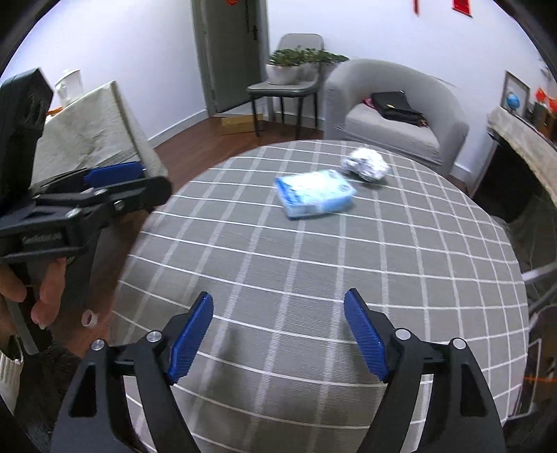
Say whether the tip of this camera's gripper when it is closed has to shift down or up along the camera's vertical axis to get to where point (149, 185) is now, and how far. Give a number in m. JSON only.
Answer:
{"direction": "up", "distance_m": 0.065}

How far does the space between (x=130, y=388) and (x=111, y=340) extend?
0.160 feet

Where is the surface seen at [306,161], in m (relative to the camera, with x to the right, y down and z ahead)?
(0.040, -0.104, 0.290)

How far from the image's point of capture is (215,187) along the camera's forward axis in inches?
10.26

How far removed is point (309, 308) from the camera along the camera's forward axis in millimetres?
156

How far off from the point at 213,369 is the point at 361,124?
40.76 inches

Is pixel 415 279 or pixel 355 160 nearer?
pixel 415 279

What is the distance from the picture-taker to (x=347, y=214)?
21.9 centimetres

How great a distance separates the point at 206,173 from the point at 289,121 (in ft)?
5.430

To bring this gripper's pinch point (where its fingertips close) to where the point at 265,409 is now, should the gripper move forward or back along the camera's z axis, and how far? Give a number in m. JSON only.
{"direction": "back", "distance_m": 0.022}

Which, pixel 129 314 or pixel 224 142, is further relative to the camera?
pixel 224 142

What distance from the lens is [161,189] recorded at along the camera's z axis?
115 millimetres

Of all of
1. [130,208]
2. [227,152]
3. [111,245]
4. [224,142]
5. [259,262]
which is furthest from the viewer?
[224,142]

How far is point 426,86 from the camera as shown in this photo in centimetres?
79.7

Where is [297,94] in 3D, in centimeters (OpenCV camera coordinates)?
(11.0, -81.2, 104.0)

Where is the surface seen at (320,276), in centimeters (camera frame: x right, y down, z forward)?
(3.6, 3.5, 17.4)

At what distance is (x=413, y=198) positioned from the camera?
233 millimetres

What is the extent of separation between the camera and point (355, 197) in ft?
0.776

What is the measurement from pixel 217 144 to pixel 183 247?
1.542 meters

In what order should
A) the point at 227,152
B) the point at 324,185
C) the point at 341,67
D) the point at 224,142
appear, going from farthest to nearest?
the point at 224,142 > the point at 227,152 > the point at 341,67 > the point at 324,185

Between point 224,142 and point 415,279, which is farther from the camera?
point 224,142

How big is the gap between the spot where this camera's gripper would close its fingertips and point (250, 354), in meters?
0.053

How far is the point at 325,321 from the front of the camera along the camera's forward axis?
0.148 meters

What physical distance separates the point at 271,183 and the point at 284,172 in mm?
29

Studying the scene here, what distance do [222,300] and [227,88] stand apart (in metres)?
2.627

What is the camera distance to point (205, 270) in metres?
0.182

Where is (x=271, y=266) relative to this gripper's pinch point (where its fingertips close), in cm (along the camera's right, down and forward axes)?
(-0.7, -0.9, 5.3)
